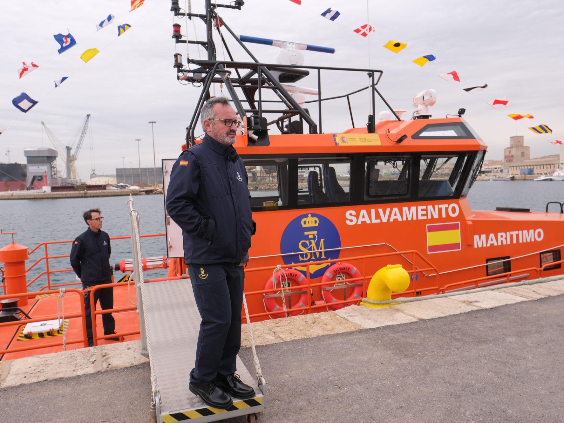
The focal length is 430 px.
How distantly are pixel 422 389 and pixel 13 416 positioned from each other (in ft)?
9.52

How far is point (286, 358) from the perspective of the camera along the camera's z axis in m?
3.78

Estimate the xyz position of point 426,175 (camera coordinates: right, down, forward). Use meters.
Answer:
(2.35, -0.59, 6.97)

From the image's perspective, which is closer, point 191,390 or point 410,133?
point 191,390

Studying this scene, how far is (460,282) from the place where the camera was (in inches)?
283

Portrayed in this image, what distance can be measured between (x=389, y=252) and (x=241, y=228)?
445 cm

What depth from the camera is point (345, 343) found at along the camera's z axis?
4.11 metres

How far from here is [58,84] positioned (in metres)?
6.82

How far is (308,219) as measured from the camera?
6.34 m

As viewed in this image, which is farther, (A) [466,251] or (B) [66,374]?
(A) [466,251]

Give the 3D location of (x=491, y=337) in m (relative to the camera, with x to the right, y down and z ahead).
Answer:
(2.04, 1.22, 4.16)

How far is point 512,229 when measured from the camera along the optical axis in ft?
25.0

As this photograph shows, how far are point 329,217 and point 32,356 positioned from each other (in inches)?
160

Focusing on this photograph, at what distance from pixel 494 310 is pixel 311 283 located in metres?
2.50

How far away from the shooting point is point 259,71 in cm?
627

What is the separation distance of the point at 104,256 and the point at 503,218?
265 inches

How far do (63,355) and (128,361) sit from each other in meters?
0.72

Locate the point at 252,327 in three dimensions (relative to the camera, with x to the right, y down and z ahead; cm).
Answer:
(-32, 125, 467)

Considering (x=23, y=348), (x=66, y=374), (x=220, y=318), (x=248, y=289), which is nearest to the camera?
(x=220, y=318)

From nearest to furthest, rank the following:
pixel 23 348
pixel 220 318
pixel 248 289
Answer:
pixel 220 318 → pixel 23 348 → pixel 248 289

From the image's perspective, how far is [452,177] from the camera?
716 centimetres

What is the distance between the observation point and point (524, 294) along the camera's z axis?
554 centimetres

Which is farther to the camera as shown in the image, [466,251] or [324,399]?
[466,251]
